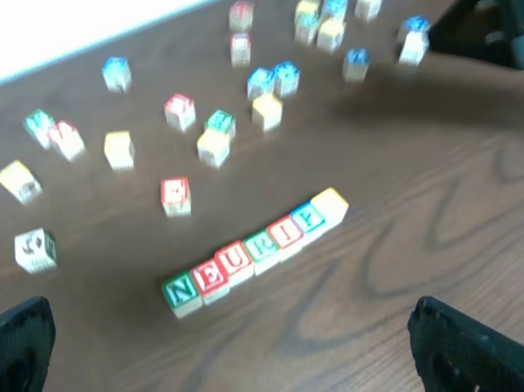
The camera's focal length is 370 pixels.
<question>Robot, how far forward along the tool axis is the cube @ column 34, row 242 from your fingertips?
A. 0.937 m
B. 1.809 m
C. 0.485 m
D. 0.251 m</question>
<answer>D</answer>
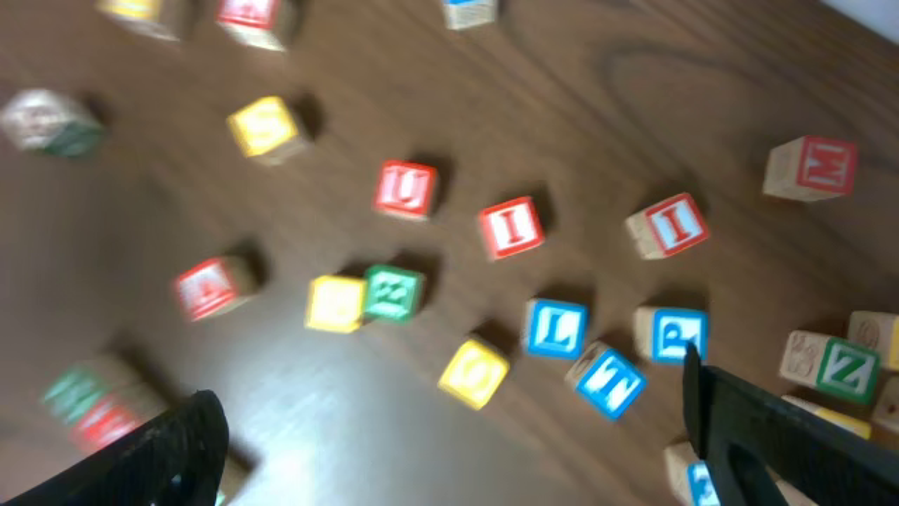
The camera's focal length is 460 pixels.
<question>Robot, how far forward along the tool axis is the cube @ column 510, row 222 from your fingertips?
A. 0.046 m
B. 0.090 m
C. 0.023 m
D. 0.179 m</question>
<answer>D</answer>
